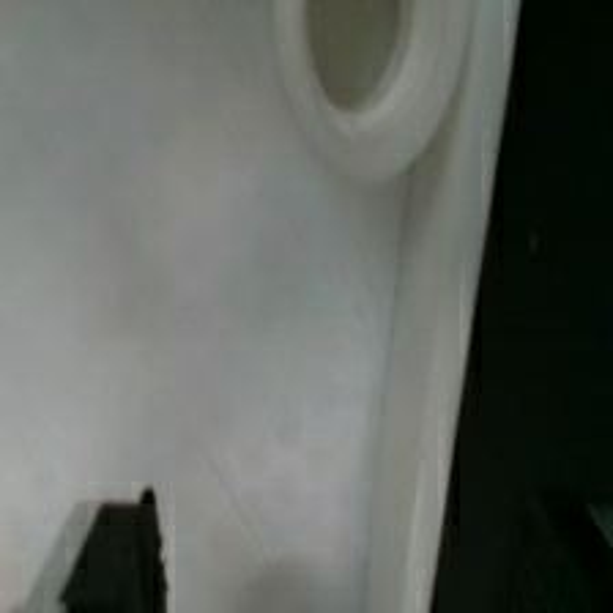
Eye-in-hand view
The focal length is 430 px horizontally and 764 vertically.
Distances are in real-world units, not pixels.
1. Any idea how far the spot at pixel column 23, row 138 is from the spot at pixel column 108, row 466? Roughly is fine.
0.05 meters
2. I'd like the distance from the camera to the spot at pixel column 379, row 327. Roughly is fine.
0.11 meters
3. How far away from the viewer does the spot at pixel column 61, row 223 sit? Roughly is fine.
0.10 meters
4. Guess how far the spot at pixel column 23, row 138 is from the lens. Roughly is fine.
0.10 meters
5. camera to the spot at pixel column 280, row 132 distance pls
Roughly is fine.
0.10 meters
